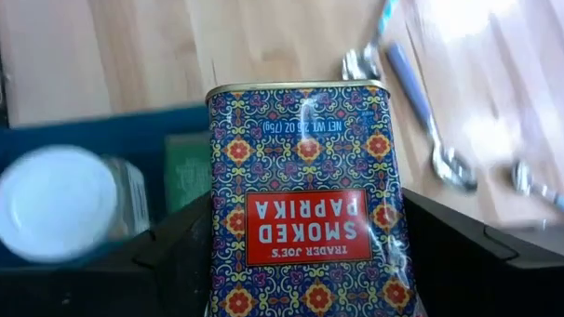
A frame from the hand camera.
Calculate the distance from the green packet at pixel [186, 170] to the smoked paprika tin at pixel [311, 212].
13.5 centimetres.
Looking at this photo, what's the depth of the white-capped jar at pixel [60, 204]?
13.1 centimetres.
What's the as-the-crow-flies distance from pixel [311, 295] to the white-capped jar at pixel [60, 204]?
11.6 centimetres.
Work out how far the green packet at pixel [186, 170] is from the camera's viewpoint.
20.0 centimetres.
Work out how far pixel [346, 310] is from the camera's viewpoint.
8.0 centimetres.
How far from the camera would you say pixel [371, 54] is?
30.5 centimetres.
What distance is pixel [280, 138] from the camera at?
9.0 centimetres.
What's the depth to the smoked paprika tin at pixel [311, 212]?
8.6 centimetres.
